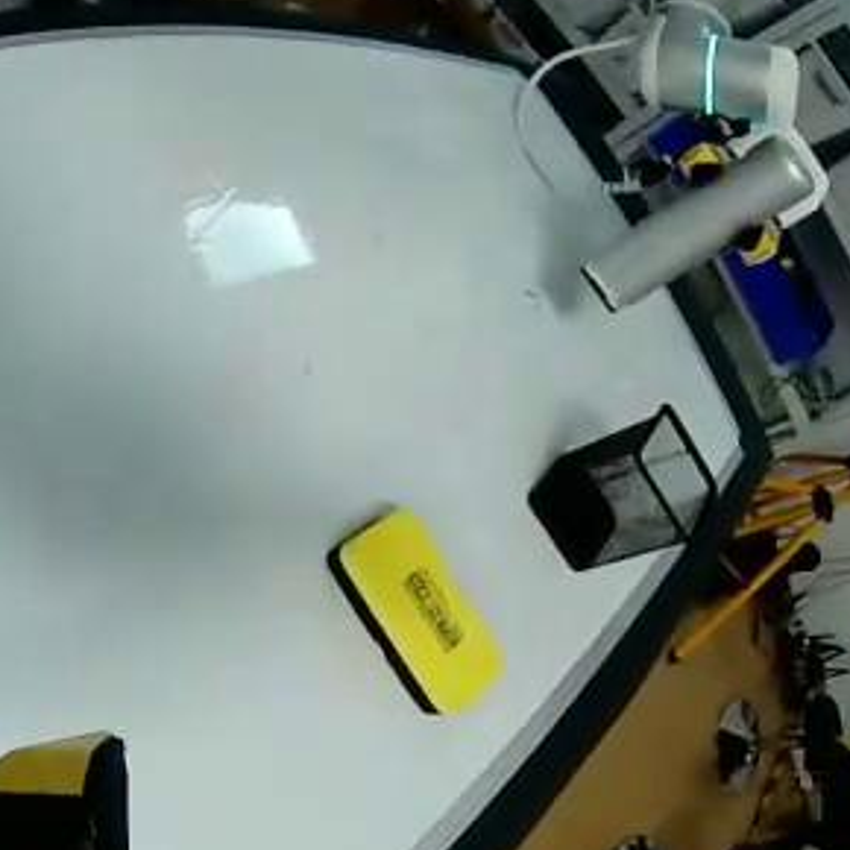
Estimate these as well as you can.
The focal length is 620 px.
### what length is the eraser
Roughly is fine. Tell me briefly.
The true length of the eraser, not its pixel size, is 4in.

